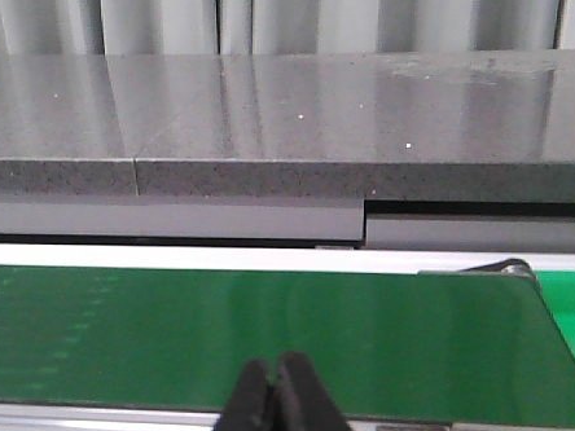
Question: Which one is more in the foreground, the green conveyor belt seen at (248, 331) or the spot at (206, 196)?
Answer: Closer: the green conveyor belt seen at (248, 331)

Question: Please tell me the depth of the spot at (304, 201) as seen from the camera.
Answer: Maybe 24.4in.

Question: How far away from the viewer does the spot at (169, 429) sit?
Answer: Roughly 12.6in.

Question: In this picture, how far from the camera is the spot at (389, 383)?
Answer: Its depth is about 13.1in.

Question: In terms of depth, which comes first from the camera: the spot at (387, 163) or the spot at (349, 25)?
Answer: The spot at (387, 163) is the nearer one.

